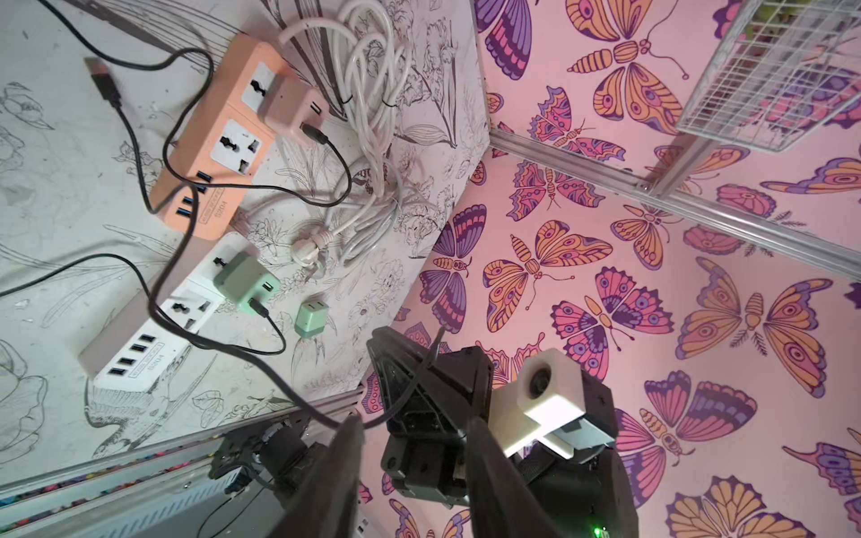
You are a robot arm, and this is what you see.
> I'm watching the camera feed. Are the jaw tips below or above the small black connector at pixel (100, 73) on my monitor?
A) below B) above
A
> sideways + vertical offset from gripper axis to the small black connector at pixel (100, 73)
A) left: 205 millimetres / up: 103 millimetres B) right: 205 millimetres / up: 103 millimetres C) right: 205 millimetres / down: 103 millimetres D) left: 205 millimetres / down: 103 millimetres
A
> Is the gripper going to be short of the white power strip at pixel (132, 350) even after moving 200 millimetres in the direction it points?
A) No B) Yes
A
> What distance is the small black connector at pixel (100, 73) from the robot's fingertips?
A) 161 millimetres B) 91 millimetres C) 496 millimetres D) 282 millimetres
D
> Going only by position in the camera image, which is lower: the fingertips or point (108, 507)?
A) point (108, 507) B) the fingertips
A
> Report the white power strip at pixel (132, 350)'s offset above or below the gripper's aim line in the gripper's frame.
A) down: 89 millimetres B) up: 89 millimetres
A
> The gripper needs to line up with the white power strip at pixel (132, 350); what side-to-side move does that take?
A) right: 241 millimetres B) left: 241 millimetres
B
